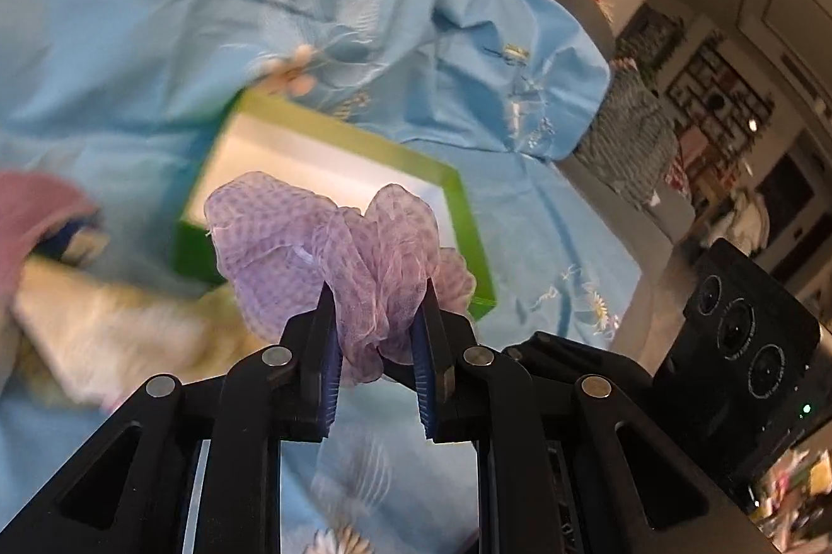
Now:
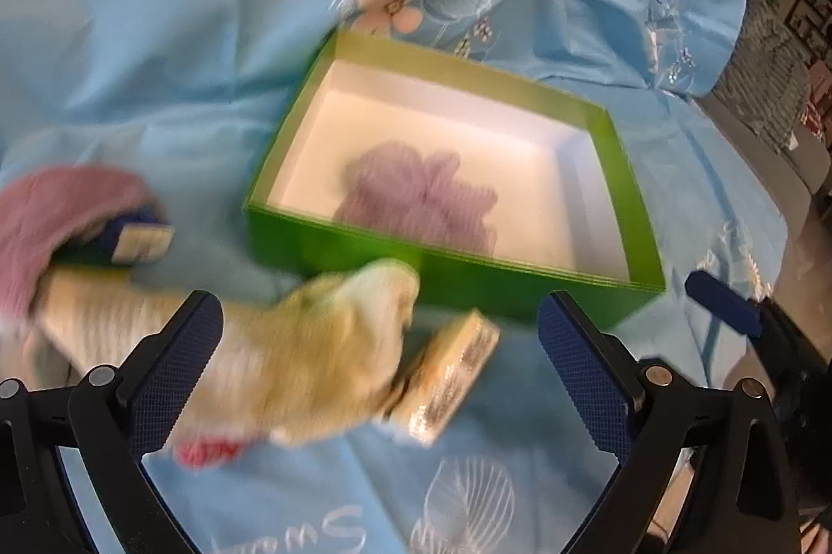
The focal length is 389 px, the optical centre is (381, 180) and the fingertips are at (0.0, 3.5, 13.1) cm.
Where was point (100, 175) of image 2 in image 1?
[52, 183]
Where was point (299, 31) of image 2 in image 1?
[215, 86]
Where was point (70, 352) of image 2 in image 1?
[37, 329]
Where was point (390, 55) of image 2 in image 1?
[283, 114]
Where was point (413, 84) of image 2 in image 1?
[300, 139]
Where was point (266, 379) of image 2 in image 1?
[192, 360]
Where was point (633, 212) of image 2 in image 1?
[471, 249]
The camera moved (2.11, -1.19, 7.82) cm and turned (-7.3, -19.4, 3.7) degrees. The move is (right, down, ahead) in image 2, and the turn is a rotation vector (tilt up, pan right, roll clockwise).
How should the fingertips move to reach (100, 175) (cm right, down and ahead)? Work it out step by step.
In image 1: (52, 183)
Lens distortion: too large to triangulate
Depth ≈ 19.7 cm
Right of the camera ≈ -17.6 cm
Down from the camera ≈ -0.3 cm
Offset = (right, down, depth) − fingertips = (-17.6, -0.3, 19.7) − (0.0, 3.5, 13.1) = (-17.6, -3.8, 6.6) cm
Would closing now pinch that exact spot? no
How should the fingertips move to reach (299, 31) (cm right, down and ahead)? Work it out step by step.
In image 1: (215, 86)
Lens distortion: too large to triangulate
Depth ≈ 29.5 cm
Right of the camera ≈ -6.7 cm
Down from the camera ≈ -12.2 cm
Offset = (right, down, depth) − fingertips = (-6.7, -12.2, 29.5) − (0.0, 3.5, 13.1) = (-6.7, -15.7, 16.4) cm
Would closing now pinch that exact spot? no
